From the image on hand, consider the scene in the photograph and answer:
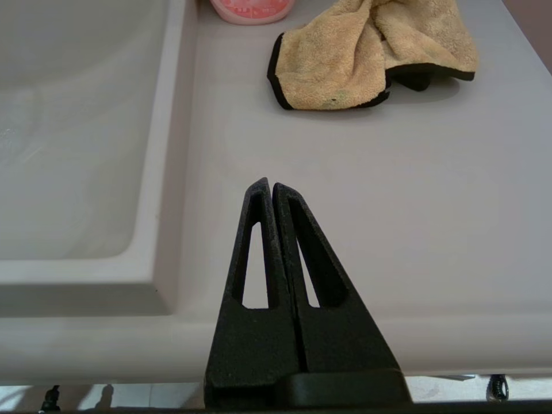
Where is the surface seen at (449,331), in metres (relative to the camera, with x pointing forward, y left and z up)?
(0.235, -0.107, -0.077)

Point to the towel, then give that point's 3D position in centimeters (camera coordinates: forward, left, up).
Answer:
[367, 57], at (32.6, -7.9, 12.9)

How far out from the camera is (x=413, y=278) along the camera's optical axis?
0.255m

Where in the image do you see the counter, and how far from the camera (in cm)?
[395, 200], 28.8 cm

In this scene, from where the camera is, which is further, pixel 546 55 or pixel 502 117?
pixel 546 55

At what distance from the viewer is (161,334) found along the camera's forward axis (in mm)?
223

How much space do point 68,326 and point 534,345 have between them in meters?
0.289

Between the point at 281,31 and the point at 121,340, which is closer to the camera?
the point at 121,340

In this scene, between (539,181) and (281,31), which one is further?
(281,31)

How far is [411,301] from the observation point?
24.7 cm

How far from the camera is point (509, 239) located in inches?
10.77

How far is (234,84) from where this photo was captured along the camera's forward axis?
35.3 cm

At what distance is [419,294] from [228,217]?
14.1 centimetres

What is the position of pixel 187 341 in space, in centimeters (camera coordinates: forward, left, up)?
(22.3, 5.5, -8.3)

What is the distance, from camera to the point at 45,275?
189 mm

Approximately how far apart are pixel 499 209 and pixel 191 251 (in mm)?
230

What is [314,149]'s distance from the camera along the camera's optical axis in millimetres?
313

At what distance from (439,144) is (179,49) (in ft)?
0.760

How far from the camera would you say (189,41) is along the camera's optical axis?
341 mm
